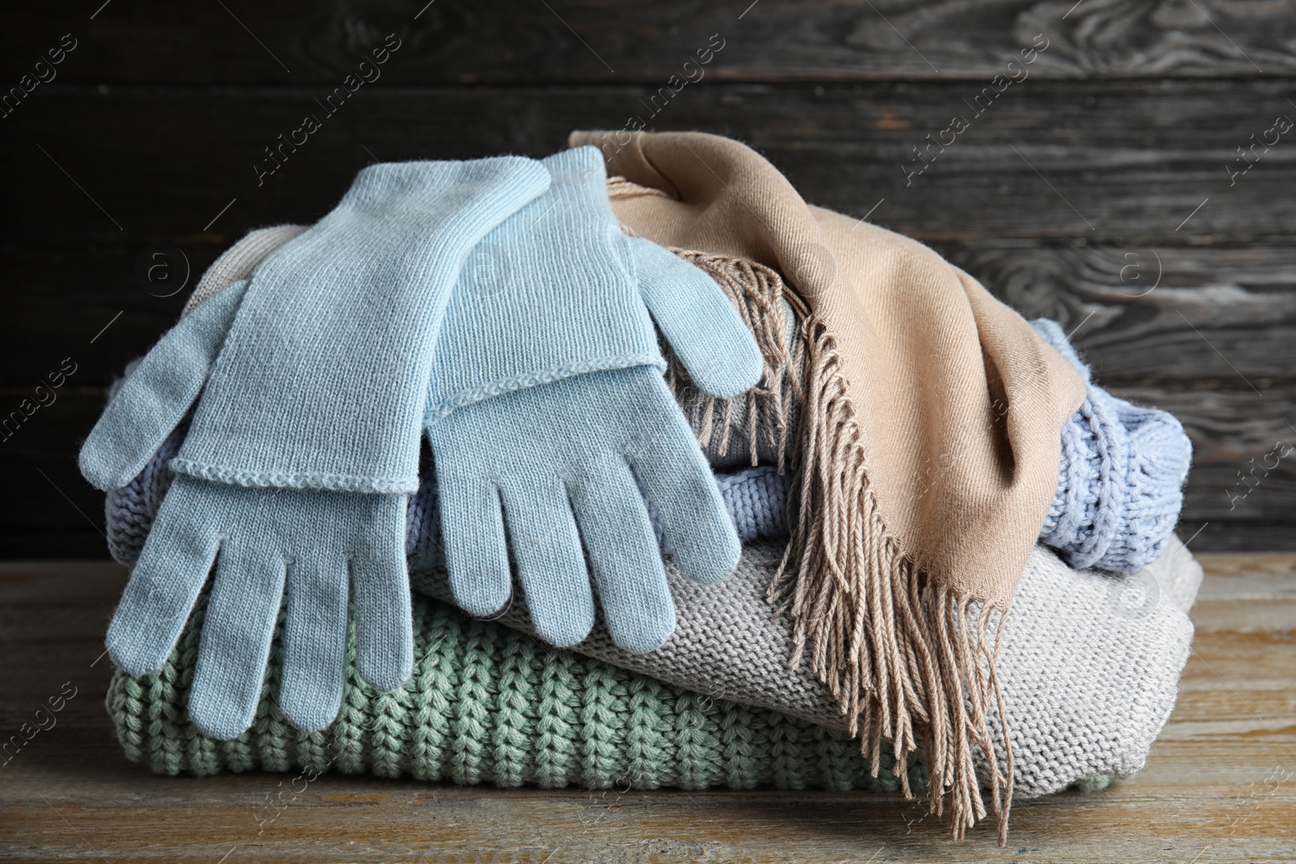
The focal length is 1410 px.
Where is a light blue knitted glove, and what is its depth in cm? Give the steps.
Position in the image: (298, 444)
Opposite edges: (193, 717), (411, 164)
Size in pixels = sqrt((411 - 193)^2 + (717 - 164)^2) = 594 px
True size ≈ 22.2 cm
Distance = focal length * true size / size in pixels = 1410 * 22.2 / 594 = 52.7 cm
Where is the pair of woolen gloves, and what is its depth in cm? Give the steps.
Position in the image: (406, 364)
Opposite edges: (110, 623), (722, 291)
Size in pixels = sqrt((722 - 110)^2 + (623 - 291)^2) = 696 px
True size ≈ 26.0 cm
Distance = focal length * true size / size in pixels = 1410 * 26.0 / 696 = 52.7 cm
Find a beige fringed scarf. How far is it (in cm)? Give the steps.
Position in the image: (885, 453)
Opposite edges: (735, 142), (1004, 832)
Size in pixels = sqrt((1004 - 735)^2 + (832 - 142)^2) = 741 px
True size ≈ 28.4 cm
Distance = focal length * true size / size in pixels = 1410 * 28.4 / 741 = 54.0 cm
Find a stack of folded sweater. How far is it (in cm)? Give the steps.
Position in the image: (564, 446)
Opposite edges: (90, 446), (1194, 585)
Size in pixels = sqrt((1194 - 90)^2 + (585 - 446)^2) = 1113 px
True size ≈ 42.2 cm
Distance = focal length * true size / size in pixels = 1410 * 42.2 / 1113 = 53.5 cm
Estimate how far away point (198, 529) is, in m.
0.53
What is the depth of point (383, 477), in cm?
50.6
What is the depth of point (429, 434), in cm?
52.6
